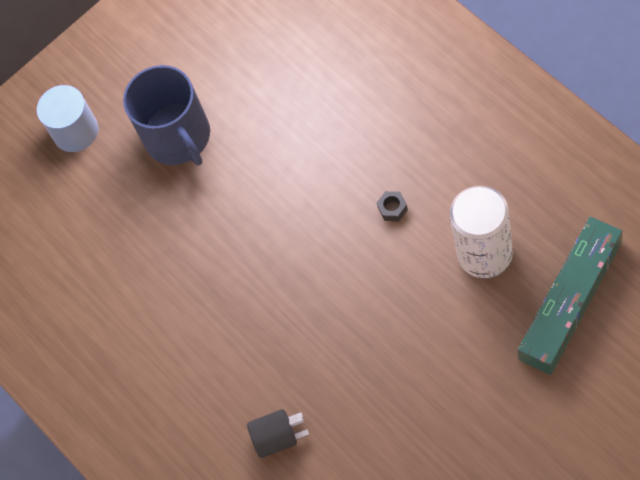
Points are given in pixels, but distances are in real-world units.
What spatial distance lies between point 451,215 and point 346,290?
184 mm

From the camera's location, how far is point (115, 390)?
74.47 inches

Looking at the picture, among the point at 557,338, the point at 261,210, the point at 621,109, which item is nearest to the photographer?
the point at 557,338

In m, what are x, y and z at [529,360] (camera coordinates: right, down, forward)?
(0.239, 0.137, 1.811)

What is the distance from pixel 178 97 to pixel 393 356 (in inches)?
17.45

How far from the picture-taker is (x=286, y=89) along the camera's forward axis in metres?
2.024

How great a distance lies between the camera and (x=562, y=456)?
70.04 inches

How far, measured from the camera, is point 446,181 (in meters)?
1.938

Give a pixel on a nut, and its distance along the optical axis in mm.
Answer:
(388,199), 1930 mm

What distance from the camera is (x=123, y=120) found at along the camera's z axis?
2042 mm

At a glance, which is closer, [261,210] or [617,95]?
[261,210]

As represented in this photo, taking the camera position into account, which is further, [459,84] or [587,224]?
[459,84]

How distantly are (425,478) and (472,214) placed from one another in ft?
0.991

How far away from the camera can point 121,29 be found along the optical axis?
2099mm

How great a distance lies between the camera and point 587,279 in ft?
5.974

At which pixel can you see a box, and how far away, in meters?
(570, 295), 1.816 meters

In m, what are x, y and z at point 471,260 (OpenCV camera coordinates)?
(0.175, 0.024, 1.834)

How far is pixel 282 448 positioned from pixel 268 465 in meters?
0.031

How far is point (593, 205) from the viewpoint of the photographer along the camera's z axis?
74.66 inches
